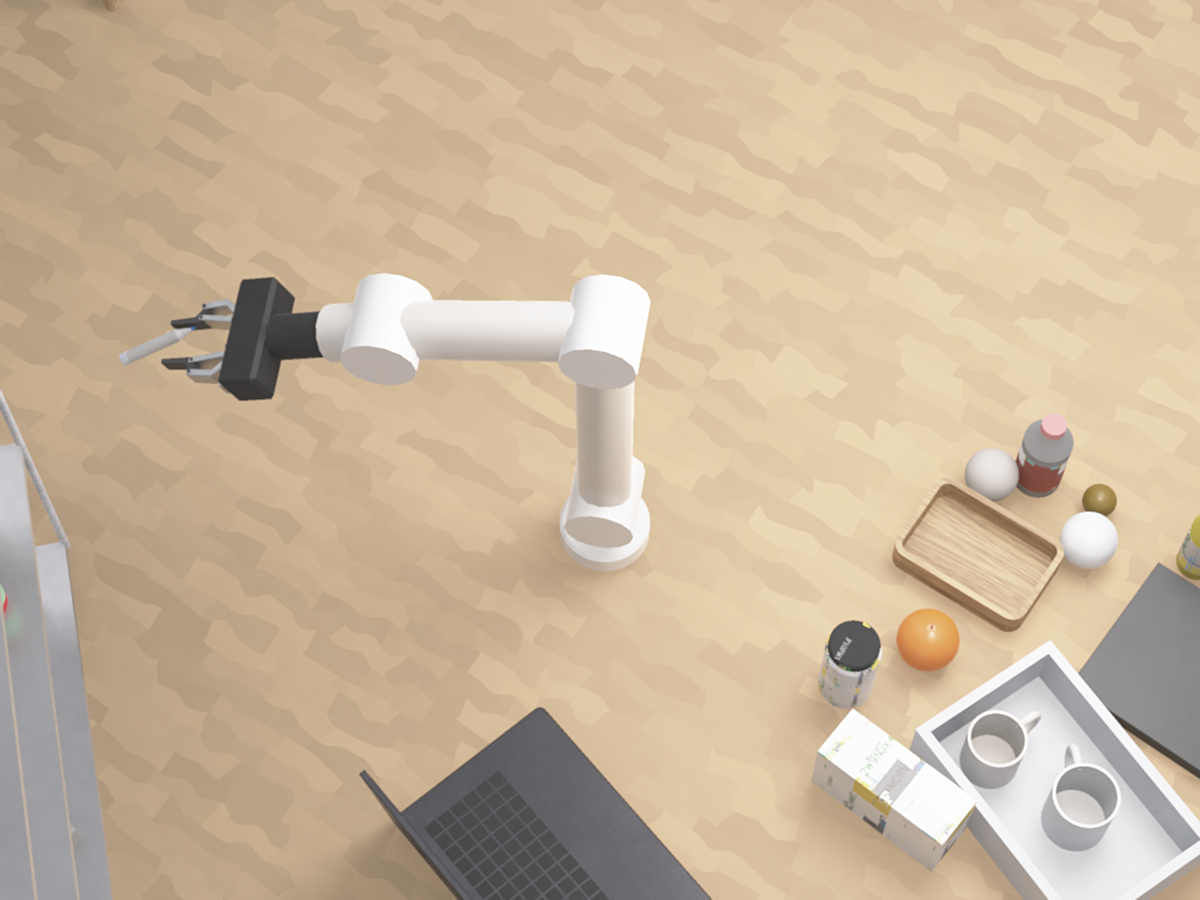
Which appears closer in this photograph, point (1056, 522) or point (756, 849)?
point (756, 849)

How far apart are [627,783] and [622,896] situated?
142 mm

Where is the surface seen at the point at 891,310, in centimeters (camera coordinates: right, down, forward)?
(38.1, -18.2, 319.4)

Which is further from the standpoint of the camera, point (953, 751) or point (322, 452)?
point (322, 452)

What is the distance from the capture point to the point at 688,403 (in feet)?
10.270

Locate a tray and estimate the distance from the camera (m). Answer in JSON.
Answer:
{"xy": [977, 554], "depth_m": 3.029}

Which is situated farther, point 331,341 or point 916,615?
point 916,615

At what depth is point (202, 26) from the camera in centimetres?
340.6

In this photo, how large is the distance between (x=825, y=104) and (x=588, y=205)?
0.363 m

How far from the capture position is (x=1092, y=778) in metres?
2.838

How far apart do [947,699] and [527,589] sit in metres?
0.528

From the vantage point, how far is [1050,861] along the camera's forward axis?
9.340ft

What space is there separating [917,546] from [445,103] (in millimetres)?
903

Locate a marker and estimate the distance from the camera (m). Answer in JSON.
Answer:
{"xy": [154, 345], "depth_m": 2.795}

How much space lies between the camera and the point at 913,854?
2.841m

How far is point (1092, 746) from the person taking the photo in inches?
114.66

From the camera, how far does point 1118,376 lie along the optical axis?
3.149m

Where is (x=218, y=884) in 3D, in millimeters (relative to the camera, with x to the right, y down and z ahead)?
(-442, 504, 2837)

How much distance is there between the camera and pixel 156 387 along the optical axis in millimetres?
3141
